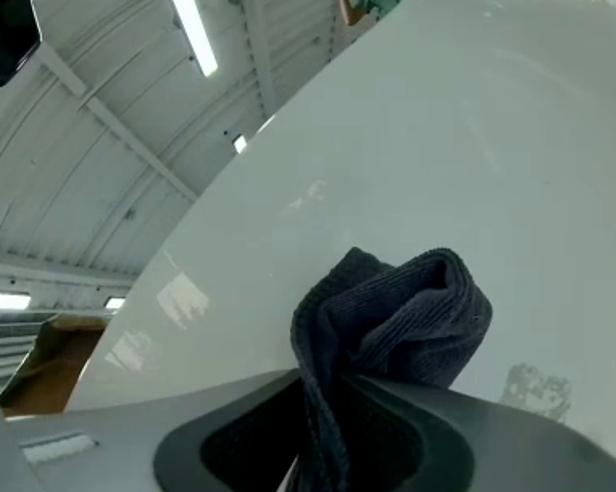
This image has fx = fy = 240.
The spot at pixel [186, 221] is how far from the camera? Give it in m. 0.15
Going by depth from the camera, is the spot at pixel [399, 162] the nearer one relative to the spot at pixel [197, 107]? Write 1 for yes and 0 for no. 1
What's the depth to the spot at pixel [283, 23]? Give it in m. 2.91
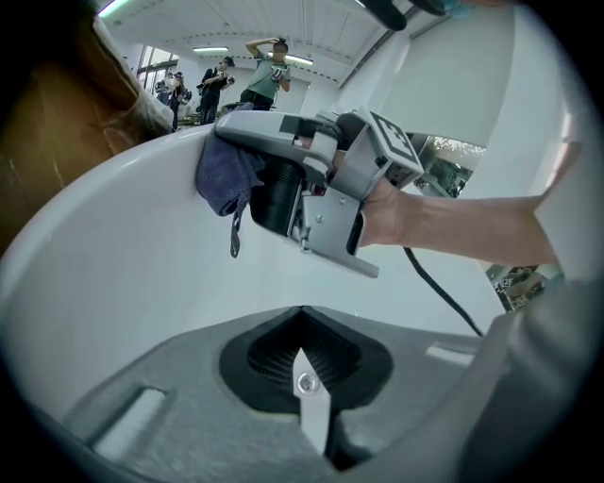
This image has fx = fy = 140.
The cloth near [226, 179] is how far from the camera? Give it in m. 0.12
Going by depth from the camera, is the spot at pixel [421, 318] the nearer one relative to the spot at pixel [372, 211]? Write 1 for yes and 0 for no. 0
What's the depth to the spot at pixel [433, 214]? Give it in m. 0.13
